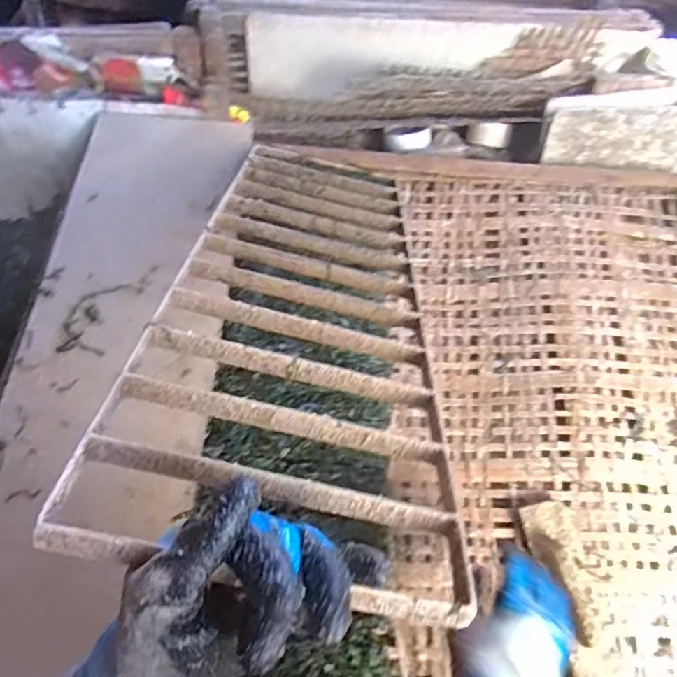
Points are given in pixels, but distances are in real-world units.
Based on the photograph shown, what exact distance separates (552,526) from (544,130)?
0.640 m

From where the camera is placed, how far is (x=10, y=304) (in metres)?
0.848

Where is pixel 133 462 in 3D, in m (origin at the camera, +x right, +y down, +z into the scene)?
(-0.121, 0.073, 0.327)

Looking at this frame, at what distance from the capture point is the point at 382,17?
930 millimetres

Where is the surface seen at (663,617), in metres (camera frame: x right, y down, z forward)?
(0.368, 0.315, 0.629)

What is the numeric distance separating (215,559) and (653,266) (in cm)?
83.1

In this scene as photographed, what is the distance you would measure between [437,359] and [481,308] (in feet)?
0.352

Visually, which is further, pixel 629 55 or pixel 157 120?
pixel 629 55

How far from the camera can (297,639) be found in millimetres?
584

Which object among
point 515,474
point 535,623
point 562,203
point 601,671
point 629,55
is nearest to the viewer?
point 535,623

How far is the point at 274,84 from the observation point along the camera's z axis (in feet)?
3.235

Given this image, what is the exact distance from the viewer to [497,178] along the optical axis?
918 mm

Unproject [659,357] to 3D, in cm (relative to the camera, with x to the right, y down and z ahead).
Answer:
(44.4, 2.6, 76.9)

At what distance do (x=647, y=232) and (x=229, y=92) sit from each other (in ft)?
2.286

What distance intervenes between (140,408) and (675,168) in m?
0.949

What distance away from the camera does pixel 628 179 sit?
3.019 ft

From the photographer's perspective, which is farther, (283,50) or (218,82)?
(283,50)

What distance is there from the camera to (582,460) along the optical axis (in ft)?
2.297

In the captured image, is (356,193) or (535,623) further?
(356,193)

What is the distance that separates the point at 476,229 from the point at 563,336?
220 mm

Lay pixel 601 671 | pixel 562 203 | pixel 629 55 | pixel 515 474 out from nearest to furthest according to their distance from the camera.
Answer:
pixel 601 671 < pixel 515 474 < pixel 562 203 < pixel 629 55

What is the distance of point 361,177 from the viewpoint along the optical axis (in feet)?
2.869

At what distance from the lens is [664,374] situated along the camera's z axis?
2.487 ft
